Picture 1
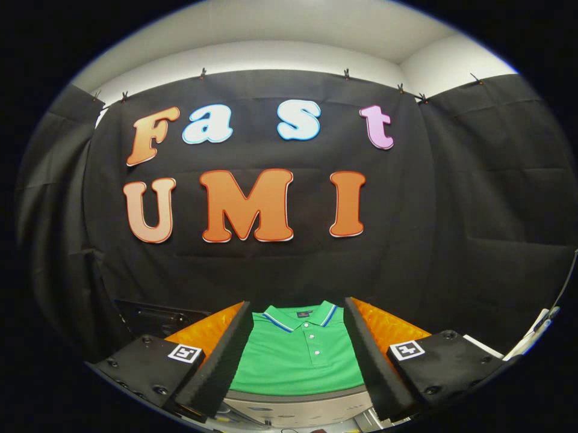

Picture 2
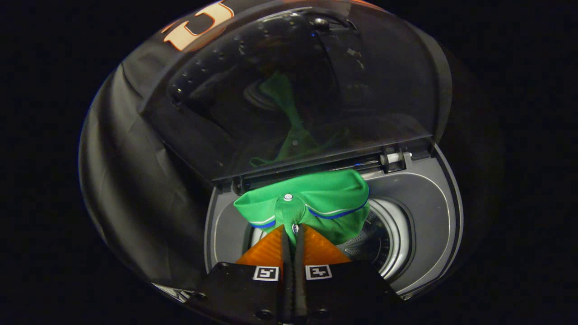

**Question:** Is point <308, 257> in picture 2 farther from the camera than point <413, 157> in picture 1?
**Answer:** No.

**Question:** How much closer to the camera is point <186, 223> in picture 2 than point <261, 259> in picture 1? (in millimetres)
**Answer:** 246 mm.

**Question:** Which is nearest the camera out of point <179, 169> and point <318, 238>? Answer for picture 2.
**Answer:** Point <318, 238>.

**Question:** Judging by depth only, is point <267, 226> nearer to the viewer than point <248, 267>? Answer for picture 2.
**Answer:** No.

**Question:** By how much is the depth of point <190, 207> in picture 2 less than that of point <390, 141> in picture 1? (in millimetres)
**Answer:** 272 mm.

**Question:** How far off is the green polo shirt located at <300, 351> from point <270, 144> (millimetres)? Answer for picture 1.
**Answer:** Approx. 768 mm.

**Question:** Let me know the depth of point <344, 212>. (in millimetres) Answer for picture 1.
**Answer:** Approx. 771 mm.

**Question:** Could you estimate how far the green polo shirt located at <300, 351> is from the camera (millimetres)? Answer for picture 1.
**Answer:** Approx. 269 mm.

